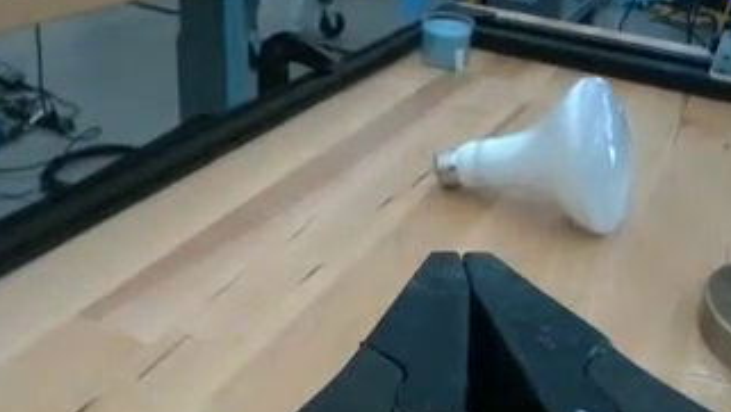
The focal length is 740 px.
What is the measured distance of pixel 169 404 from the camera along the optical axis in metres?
0.294

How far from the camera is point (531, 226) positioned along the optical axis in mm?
445

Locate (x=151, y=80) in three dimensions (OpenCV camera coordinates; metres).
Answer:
(-0.764, -0.450, 2.657)

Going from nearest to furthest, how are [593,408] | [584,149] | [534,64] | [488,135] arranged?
[593,408] → [584,149] → [488,135] → [534,64]

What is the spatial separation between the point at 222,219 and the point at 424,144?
17.8cm

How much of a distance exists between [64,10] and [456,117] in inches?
11.72

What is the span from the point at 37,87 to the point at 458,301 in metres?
2.649

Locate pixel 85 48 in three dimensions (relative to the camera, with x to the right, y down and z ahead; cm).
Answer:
(-110.0, -62.0, 292.0)

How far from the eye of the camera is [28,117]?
231.0cm

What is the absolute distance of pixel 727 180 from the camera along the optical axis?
1.697ft

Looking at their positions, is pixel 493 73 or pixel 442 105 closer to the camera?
pixel 442 105

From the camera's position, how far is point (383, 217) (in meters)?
0.442

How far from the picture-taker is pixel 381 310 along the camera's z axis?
360mm

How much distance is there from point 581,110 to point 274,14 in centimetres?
286.2

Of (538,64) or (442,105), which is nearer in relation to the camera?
(442,105)

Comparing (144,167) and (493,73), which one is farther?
(493,73)

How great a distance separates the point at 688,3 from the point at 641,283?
3.153 m

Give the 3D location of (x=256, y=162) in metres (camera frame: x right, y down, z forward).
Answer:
(-0.073, -0.030, 0.501)

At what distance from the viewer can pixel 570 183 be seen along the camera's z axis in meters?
0.427

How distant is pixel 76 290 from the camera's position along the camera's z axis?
1.203 ft

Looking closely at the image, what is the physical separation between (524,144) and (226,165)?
196 millimetres

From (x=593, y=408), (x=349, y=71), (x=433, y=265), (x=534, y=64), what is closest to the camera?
(x=593, y=408)

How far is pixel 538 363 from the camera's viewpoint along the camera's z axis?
7.2 cm
